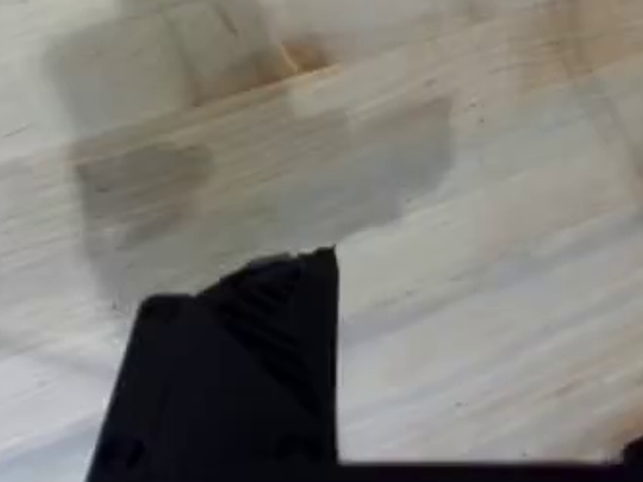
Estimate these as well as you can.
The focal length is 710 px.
Determine whether the spot at (131,230) is located at a distance greater than 14 centimetres from the camera.
[1] Yes
[2] No
Answer:
1
Is the spot at (144,131) less than 20 centimetres from the camera?
[1] No
[2] Yes
Answer:
1
Tell me the distance from the viewpoint to the spot at (509,348).
[1] 217 centimetres
[2] 45 centimetres
[3] 128 centimetres
[4] 76 centimetres
Answer:
2
What's the distance from my viewpoint to the spot at (187,183)?
[1] 21 centimetres
[2] 35 centimetres
Answer:
2
Please identify which of the spot at (474,76) and the spot at (26,12) is nearest the camera.
[1] the spot at (26,12)
[2] the spot at (474,76)
Answer:
1
If I drew a straight line from the spot at (509,348) to the spot at (187,183), how long would it be?
[1] 6 centimetres
[2] 23 centimetres
[3] 11 centimetres
[4] 47 centimetres
Answer:
2
The spot at (315,199) is how far from the camera?
[1] 18 centimetres
[2] 38 centimetres
[3] 77 centimetres
Answer:
2
Give an estimate of the distance between the spot at (315,199) and the spot at (144,131).
[1] 6 centimetres
[2] 9 centimetres
Answer:
2
